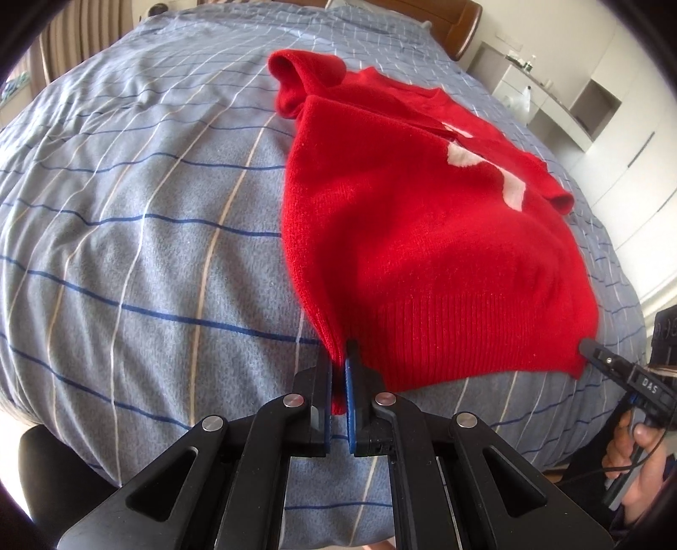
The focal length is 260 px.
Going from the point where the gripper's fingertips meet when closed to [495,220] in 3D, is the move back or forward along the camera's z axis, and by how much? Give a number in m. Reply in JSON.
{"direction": "forward", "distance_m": 0.029}

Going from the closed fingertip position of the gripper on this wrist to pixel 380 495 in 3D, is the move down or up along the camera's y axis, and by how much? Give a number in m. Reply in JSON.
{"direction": "down", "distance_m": 0.090}

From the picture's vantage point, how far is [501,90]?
105.4 cm

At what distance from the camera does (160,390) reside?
0.092 metres

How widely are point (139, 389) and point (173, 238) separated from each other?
3.04 inches

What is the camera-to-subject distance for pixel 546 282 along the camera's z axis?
14.5 centimetres

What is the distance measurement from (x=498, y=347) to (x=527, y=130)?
2.236 feet

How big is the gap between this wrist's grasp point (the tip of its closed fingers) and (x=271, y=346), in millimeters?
35

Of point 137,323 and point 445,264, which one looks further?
point 445,264

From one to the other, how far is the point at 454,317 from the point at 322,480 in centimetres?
11.4

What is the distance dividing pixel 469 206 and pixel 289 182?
12.8cm

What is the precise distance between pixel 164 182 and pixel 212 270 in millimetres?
74

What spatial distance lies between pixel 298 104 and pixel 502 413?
0.291m

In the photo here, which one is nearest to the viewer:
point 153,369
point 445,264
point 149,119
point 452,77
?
point 153,369

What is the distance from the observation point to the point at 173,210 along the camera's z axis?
0.121m

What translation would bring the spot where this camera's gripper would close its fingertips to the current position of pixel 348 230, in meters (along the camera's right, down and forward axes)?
(0.007, -0.061, 0.003)

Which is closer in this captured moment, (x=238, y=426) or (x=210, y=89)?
(x=238, y=426)

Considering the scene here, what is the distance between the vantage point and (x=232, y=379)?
0.103m

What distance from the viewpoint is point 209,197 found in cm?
13.1

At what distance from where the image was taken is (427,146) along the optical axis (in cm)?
16.4

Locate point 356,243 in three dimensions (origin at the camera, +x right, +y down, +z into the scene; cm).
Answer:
(1.1, -1.9, 13.4)

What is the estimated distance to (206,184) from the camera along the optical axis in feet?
0.441

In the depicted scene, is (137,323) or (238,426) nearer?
(238,426)

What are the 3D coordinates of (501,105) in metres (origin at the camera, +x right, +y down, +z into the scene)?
(0.542, -0.571, 0.573)

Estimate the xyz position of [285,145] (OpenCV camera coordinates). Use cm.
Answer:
(-3.5, -9.7, 16.7)

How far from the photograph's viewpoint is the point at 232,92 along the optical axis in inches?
7.95

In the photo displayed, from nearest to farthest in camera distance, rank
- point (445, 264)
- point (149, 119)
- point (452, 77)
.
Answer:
1. point (445, 264)
2. point (149, 119)
3. point (452, 77)
